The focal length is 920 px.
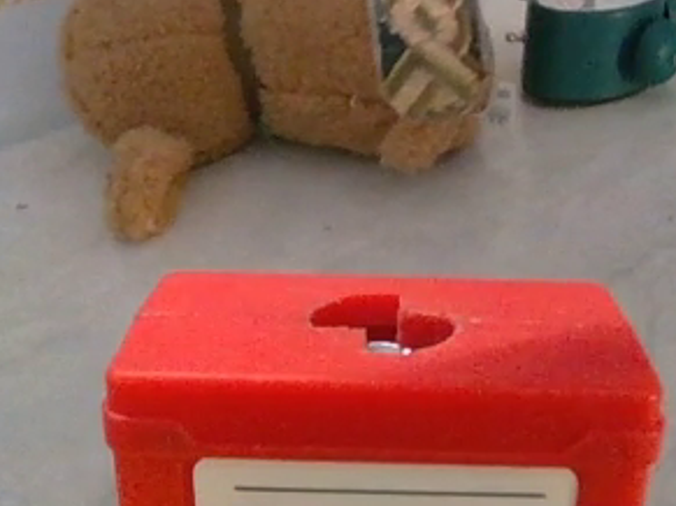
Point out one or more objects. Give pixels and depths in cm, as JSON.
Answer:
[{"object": "keyhole", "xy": [386, 323], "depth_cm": 7.3}]

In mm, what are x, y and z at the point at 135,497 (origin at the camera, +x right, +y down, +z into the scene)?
(-14, 17, 64)

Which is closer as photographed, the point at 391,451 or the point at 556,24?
the point at 391,451

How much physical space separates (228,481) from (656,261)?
36.4 centimetres

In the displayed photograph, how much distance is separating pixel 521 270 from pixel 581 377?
1.135 ft

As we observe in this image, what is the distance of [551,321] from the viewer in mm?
70

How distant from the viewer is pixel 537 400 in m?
0.060

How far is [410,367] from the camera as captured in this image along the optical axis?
0.207 feet

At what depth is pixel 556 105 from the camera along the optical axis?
1.736 ft

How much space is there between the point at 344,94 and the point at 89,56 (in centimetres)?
13.8

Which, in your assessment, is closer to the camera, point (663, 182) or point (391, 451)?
point (391, 451)

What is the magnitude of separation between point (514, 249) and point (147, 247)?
0.593 ft

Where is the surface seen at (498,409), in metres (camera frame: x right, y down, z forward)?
(0.011, 0.011, 0.060)

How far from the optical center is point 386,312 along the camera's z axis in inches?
2.89

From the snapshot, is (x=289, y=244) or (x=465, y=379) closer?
(x=465, y=379)

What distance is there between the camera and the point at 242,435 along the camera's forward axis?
62 mm

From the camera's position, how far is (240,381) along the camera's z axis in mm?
61

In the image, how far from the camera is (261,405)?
0.061 meters
